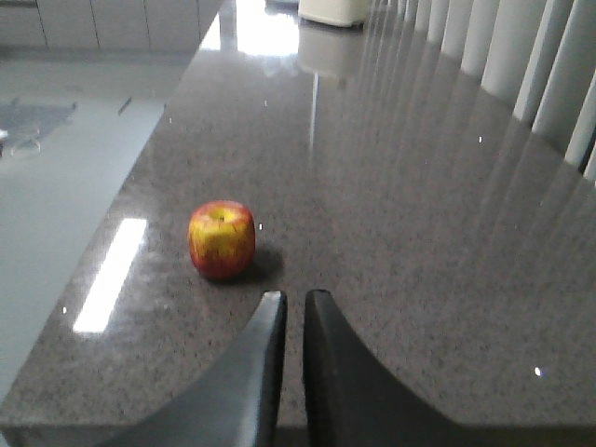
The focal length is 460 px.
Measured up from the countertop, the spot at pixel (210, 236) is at 6.0 cm.
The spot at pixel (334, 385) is 25.3 cm above the countertop.
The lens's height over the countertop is 32.0 cm.
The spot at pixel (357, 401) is 25.6 cm above the countertop.
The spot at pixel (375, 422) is 25.7 cm above the countertop.
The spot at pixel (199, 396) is 25.4 cm above the countertop.
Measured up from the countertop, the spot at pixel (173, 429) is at 25.8 cm.
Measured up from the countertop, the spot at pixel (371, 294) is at 0.0 cm.
